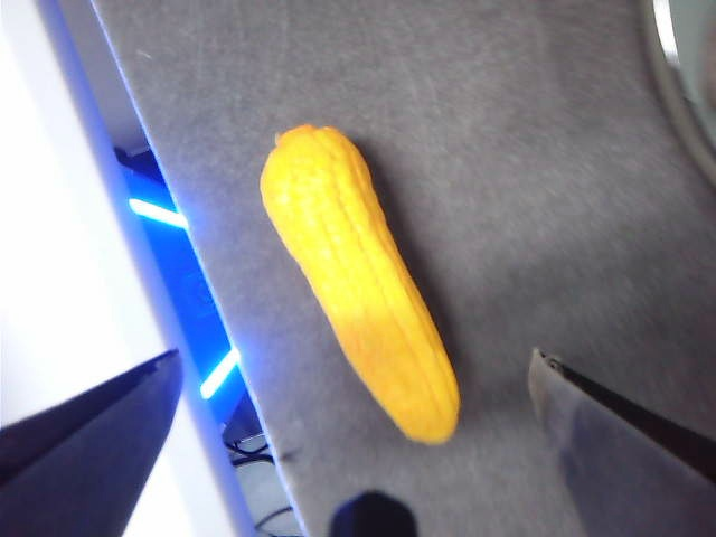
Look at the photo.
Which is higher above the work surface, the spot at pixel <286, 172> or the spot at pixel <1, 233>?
The spot at pixel <286, 172>
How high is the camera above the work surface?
8.8 inches
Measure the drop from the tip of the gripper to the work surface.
3.6 inches
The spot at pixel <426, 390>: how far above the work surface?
1.3 inches
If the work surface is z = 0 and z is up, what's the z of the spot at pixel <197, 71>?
0.0 inches
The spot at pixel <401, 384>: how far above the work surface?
1.3 inches
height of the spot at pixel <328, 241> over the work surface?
1.3 inches
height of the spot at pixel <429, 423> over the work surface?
1.2 inches
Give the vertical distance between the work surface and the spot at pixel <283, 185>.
1.3 inches
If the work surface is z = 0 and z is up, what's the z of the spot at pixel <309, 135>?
1.2 inches
